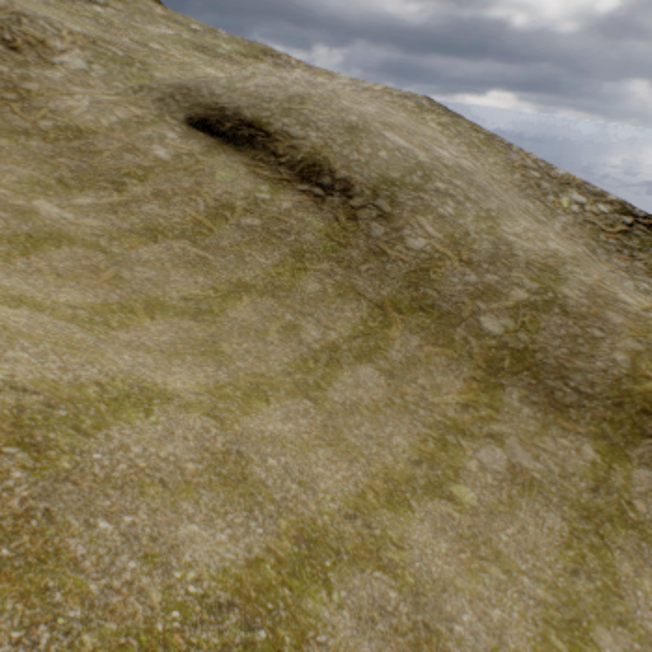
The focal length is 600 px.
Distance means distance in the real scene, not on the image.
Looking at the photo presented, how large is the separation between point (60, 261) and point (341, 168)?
11.7 meters

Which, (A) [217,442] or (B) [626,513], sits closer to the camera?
(A) [217,442]

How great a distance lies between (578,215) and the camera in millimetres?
36204

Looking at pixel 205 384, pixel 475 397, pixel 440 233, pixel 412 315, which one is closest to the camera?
pixel 205 384

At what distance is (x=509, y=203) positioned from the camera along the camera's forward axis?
90.2ft

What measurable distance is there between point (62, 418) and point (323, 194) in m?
15.0

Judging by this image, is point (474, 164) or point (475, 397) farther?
point (474, 164)

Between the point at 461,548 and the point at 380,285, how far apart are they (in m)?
8.67

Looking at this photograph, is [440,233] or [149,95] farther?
[149,95]

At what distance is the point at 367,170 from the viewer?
2196 centimetres

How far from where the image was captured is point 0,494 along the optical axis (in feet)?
18.0

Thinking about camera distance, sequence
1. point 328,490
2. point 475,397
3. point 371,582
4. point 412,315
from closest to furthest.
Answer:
point 371,582, point 328,490, point 475,397, point 412,315

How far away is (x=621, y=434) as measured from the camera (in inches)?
585

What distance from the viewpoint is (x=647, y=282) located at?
33.0m

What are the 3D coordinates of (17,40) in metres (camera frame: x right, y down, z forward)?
(-13.25, -12.32, 23.70)

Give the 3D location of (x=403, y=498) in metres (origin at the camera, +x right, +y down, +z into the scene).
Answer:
(1.26, 2.80, 10.44)

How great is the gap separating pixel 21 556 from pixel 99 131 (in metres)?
18.0

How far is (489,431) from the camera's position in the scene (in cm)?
1381

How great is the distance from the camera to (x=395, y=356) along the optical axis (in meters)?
15.1

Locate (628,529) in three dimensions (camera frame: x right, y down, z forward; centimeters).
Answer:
(594, 392, 1266)

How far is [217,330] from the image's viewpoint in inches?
510

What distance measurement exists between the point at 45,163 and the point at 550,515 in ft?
52.4

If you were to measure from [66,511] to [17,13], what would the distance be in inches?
1070
